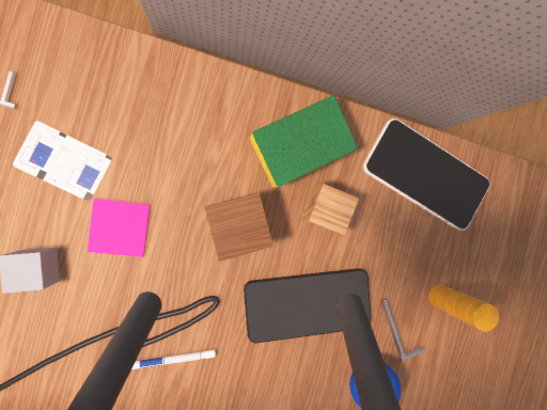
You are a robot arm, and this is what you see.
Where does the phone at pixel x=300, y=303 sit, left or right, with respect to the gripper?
Right
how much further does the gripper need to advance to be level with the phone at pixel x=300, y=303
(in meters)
About 0.25 meters
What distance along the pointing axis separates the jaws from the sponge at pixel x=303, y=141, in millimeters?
About 277 millimeters
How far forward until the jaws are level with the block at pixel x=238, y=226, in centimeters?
About 22 centimeters
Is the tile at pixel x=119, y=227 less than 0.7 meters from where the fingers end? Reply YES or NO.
YES
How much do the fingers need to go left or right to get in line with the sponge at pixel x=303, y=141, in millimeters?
Right by 37 millimeters
